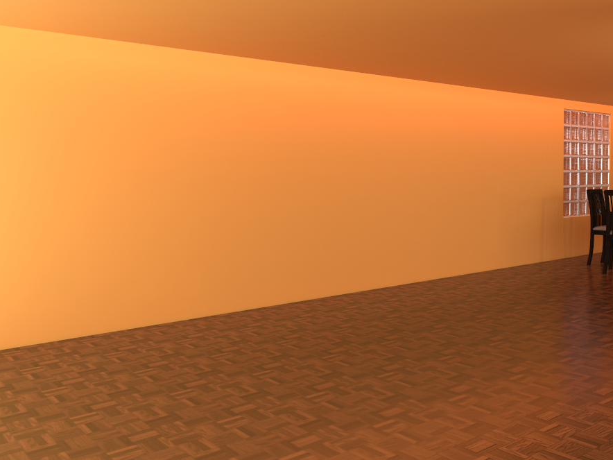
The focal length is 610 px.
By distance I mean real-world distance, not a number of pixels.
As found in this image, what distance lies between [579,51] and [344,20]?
5.76 ft

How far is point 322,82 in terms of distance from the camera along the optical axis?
483 centimetres

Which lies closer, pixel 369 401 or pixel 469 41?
pixel 369 401

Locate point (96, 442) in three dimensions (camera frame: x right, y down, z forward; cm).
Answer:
(-74, 75, 220)

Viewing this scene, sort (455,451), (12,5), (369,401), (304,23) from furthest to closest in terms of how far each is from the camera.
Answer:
(304,23), (12,5), (369,401), (455,451)

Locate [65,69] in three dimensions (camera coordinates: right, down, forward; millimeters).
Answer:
(-1425, -952, 3666)

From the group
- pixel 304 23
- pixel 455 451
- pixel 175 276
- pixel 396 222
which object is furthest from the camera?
pixel 396 222

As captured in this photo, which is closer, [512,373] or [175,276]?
[512,373]

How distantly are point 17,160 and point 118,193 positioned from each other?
60 centimetres

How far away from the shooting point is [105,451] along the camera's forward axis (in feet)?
6.96

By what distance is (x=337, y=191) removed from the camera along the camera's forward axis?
4.96 metres

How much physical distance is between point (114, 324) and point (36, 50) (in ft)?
5.56

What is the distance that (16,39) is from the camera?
350 centimetres

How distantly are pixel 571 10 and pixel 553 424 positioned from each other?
1.95 metres

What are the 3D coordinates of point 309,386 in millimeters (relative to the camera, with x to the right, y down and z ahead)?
(14, 697, 2749)

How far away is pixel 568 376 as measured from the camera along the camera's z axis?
2.79 meters

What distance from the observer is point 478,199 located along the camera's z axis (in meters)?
6.06

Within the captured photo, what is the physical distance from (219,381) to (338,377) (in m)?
0.55

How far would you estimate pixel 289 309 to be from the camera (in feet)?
14.6

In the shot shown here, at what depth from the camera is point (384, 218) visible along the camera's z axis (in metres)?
5.30

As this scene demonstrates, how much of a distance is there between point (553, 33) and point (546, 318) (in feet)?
5.84

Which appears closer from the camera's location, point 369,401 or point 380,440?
point 380,440

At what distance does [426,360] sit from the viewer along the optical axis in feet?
10.2
